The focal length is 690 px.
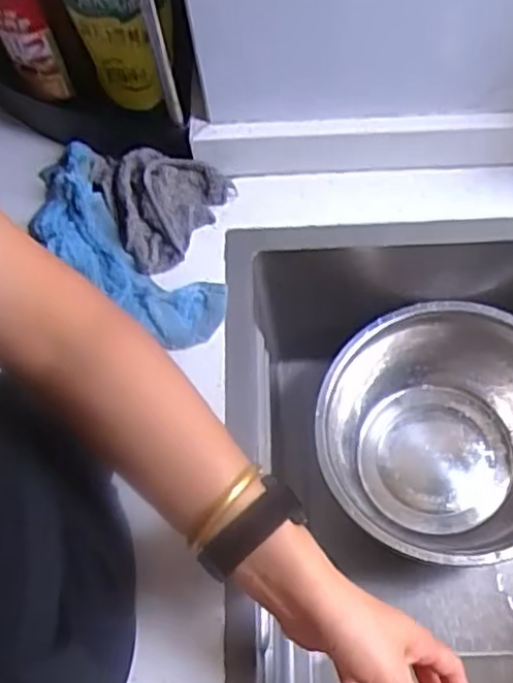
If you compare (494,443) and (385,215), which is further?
(494,443)

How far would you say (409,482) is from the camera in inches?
27.74

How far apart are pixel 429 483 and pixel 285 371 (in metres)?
0.203

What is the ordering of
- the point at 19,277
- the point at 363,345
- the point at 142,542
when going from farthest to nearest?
the point at 363,345 > the point at 142,542 > the point at 19,277

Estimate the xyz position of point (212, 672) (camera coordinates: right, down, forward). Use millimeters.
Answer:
(-32, 233, 458)

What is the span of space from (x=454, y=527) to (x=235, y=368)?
0.288 metres

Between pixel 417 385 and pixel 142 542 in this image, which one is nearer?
pixel 142 542

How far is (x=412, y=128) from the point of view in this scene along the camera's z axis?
0.604 metres

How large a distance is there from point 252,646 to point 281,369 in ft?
1.198

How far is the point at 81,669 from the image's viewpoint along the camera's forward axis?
1.262 ft

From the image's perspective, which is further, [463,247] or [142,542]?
[463,247]

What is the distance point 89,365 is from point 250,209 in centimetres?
29.2

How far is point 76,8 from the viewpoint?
58.5 centimetres

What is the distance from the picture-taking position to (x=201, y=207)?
0.628m

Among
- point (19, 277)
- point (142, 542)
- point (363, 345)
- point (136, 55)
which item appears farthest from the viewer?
point (363, 345)

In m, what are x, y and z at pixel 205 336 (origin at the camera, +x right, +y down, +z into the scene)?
(-0.041, -0.001, 0.582)

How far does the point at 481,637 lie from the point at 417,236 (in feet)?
1.276

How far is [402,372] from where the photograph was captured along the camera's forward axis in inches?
28.69

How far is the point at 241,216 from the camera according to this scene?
2.065 ft

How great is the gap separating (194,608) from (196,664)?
0.039 m

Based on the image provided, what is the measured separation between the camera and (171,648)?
0.464 m

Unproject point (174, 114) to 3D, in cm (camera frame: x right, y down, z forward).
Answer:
(-6.6, -18.2, 61.4)

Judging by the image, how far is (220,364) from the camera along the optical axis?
1.882ft
